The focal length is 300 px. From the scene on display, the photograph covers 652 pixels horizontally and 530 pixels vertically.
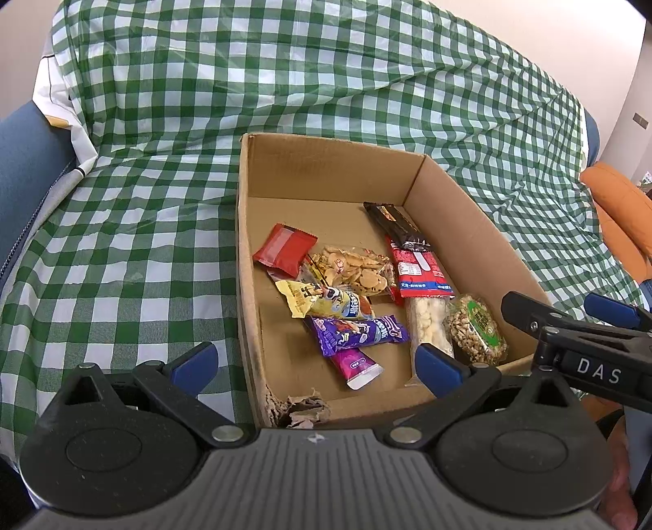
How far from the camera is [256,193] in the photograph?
42.7 cm

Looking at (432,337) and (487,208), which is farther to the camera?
(487,208)

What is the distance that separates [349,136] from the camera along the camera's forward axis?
615 mm

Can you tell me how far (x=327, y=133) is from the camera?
1.987ft

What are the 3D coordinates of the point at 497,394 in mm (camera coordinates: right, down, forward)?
(56, 38, 76)

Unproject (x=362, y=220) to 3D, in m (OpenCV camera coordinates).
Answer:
(0.067, -0.078, 0.447)

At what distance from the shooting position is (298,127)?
589mm

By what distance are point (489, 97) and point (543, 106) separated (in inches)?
12.49

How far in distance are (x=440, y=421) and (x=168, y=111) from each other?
0.641 meters

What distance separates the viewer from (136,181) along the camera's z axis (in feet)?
1.429

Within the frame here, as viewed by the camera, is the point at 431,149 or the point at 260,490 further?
the point at 431,149

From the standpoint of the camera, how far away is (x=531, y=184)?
80.9 centimetres

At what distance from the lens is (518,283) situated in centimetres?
28.6

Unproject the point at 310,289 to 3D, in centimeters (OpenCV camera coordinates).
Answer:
(-0.6, 1.5, 26.3)

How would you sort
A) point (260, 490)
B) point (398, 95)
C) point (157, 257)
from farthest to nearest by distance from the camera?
point (398, 95) → point (157, 257) → point (260, 490)

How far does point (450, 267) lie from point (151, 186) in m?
0.483

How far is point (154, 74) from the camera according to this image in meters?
0.420

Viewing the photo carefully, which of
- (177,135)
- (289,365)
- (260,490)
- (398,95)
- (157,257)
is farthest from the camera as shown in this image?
(398,95)

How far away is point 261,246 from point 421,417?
322 millimetres

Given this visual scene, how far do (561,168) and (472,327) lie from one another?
109.0 cm

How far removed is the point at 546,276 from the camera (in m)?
0.522

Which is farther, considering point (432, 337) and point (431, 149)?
point (431, 149)

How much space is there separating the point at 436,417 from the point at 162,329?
0.297 metres
